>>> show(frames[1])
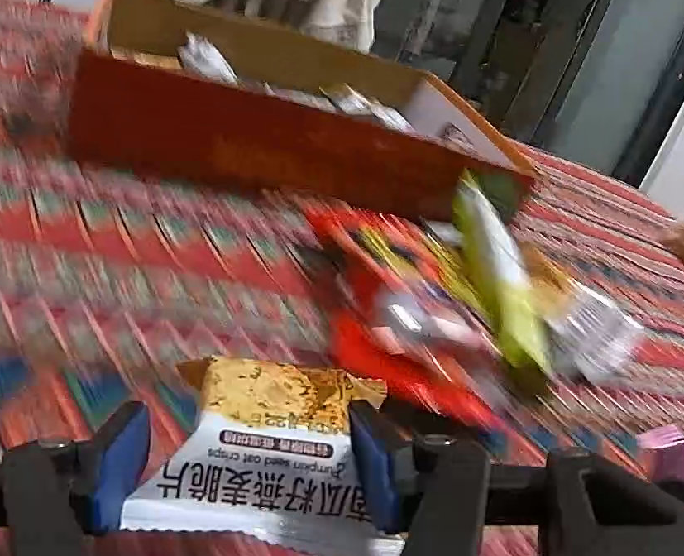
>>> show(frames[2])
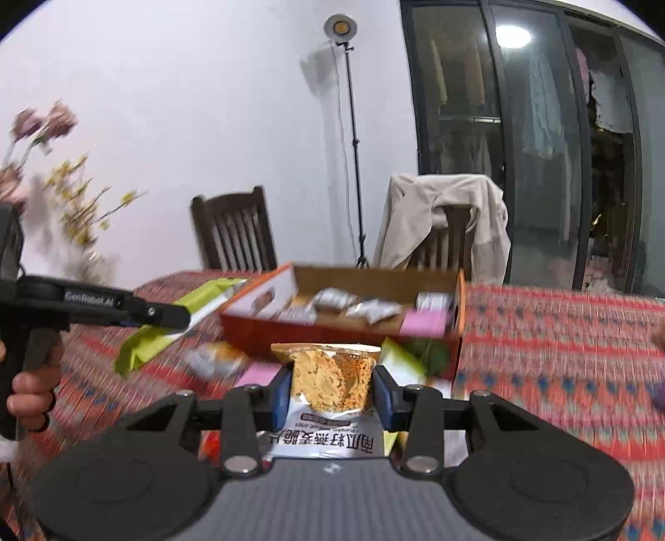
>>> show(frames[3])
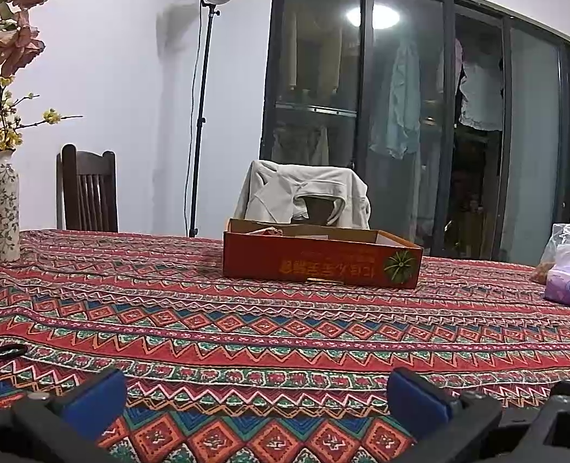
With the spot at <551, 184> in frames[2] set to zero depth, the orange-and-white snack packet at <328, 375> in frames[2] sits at -167.9 cm.
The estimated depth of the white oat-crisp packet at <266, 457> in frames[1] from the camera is 13.1 cm.
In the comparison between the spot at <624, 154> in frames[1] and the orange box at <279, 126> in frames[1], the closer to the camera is the orange box at <279, 126> in frames[1].
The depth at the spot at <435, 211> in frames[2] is 119.2 cm.
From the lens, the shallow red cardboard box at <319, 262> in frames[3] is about 64.0 cm away.
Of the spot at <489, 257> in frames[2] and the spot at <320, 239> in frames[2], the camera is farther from the spot at <320, 239> in frames[2].
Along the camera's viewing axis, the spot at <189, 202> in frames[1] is 35.0 cm out.
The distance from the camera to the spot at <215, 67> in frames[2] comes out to 89.8 cm.
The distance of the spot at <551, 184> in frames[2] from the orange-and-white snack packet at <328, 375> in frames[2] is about 253.8 cm.
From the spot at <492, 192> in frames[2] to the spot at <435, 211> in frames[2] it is 25.8 cm.
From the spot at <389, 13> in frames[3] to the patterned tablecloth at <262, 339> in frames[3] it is 261.6 cm.
